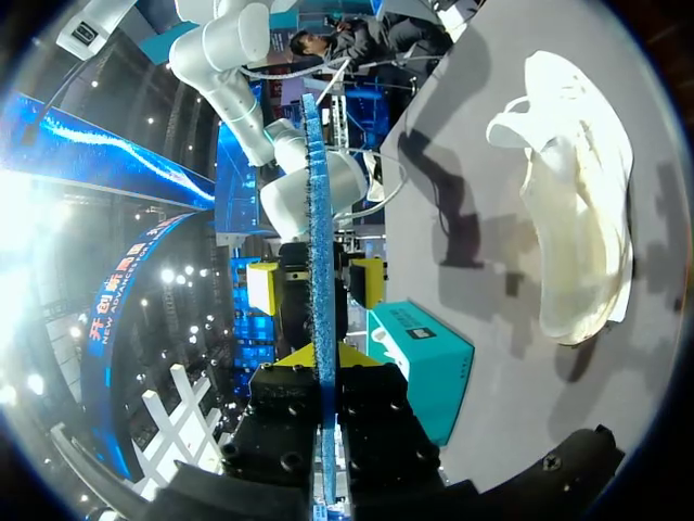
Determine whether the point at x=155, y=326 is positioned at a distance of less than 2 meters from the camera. No.
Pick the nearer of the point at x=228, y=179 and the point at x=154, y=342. The point at x=228, y=179.
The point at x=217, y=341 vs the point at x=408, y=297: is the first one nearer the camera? No.
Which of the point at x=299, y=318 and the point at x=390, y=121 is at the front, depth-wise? The point at x=299, y=318.
